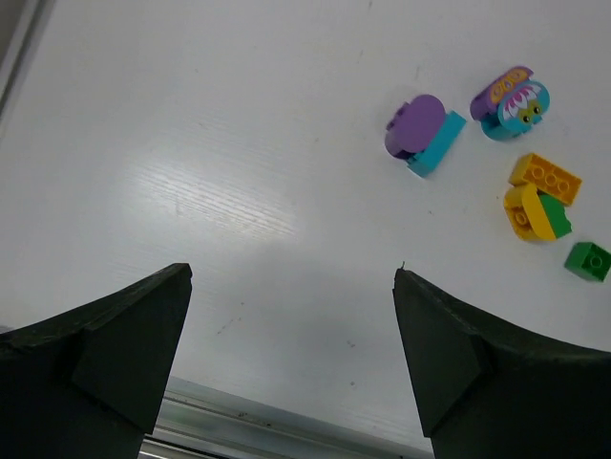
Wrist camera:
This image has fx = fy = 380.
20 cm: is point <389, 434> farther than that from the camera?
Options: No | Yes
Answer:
Yes
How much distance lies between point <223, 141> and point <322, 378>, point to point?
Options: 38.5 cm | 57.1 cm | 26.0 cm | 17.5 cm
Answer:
26.0 cm
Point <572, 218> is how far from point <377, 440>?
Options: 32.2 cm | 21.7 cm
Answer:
32.2 cm
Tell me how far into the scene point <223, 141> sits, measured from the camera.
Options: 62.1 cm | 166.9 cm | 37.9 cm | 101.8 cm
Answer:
37.9 cm
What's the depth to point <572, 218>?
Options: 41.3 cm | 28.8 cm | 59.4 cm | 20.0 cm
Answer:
41.3 cm
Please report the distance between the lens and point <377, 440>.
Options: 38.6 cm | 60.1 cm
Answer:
38.6 cm
